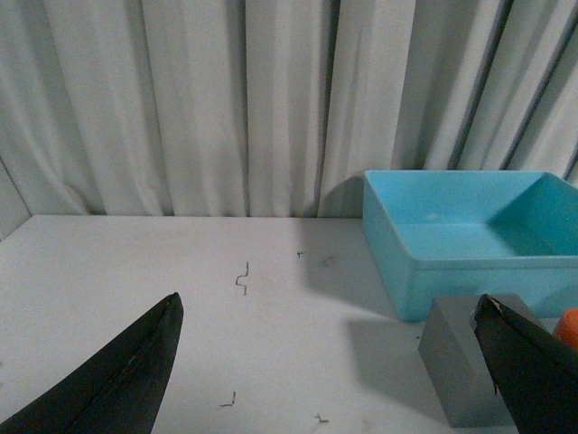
The straight-line distance between the gripper tips and the gray cube is 281 millimeters.
